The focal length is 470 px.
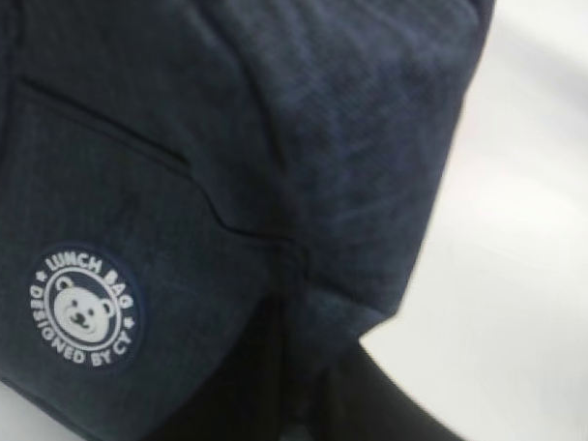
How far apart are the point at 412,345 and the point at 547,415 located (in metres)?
0.071

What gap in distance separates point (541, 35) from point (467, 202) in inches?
8.19

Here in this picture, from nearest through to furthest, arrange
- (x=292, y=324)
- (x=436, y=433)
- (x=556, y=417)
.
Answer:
(x=436, y=433), (x=292, y=324), (x=556, y=417)

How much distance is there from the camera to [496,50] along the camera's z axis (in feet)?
1.225

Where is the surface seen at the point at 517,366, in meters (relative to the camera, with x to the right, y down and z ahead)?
(0.111, 0.072, 0.241)

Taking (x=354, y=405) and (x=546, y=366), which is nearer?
(x=354, y=405)

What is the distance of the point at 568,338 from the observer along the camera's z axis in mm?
255

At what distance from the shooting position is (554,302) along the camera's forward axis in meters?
0.265

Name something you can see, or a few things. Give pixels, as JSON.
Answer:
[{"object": "lunch bag", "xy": [220, 136]}, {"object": "round white bear badge", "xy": [84, 307]}]

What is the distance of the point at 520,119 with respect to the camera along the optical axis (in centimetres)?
33.8

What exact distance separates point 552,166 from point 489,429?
18.4 cm

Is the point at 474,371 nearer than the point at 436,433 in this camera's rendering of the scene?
No

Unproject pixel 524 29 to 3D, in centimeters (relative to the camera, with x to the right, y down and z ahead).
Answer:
(19.1, -15.9, 39.7)

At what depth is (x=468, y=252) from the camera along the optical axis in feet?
0.883

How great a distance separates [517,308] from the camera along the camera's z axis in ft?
0.846

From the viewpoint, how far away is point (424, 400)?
0.726 feet

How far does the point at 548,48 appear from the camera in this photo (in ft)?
1.284

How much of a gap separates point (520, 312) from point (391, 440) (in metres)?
0.219
